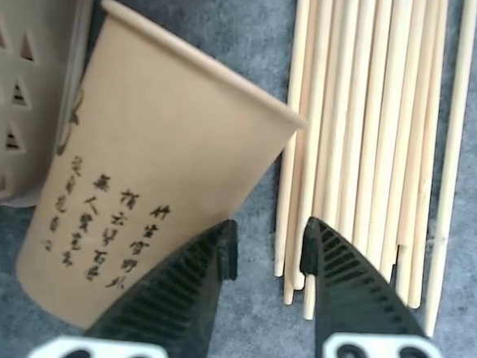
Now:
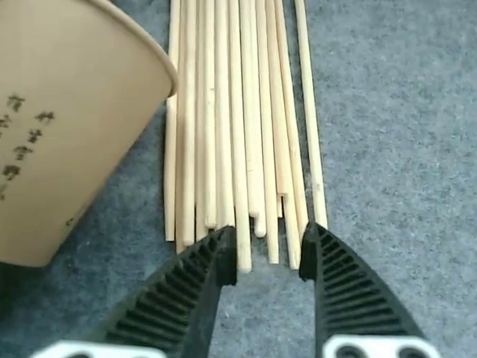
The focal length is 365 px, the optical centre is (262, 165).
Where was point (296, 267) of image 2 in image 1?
hidden
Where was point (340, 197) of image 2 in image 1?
[461, 245]
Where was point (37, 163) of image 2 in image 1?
[153, 252]
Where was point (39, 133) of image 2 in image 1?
[155, 228]
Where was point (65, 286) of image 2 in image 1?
hidden
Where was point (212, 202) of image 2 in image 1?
hidden
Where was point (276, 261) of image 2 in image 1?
hidden
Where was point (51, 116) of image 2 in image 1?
[167, 210]
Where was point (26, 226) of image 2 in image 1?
hidden
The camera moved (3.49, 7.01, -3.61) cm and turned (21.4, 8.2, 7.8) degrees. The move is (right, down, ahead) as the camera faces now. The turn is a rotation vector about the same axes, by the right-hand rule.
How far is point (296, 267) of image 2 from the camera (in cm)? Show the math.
In image 1: hidden, so can't triangulate
Depth by eye ~ 17.2 cm
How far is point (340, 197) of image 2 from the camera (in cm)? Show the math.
In image 1: (461, 245)
Lens distortion: small
Without the rotation = (461, 245) rotated by (-21.4, -8.2, -7.8) degrees = (440, 367)
Shift in y = 367 - 197 = 170 px
Pixels from centre = 367 - 165 = 202 px
Depth = (focal length * move down - pixels from centre * move ahead) / shift = (365 * 7.01 - 202 * (-3.61)) / 170 = (2558.65 - (-729.22)) / 170 = 3287.87 / 170 = 19.3 cm
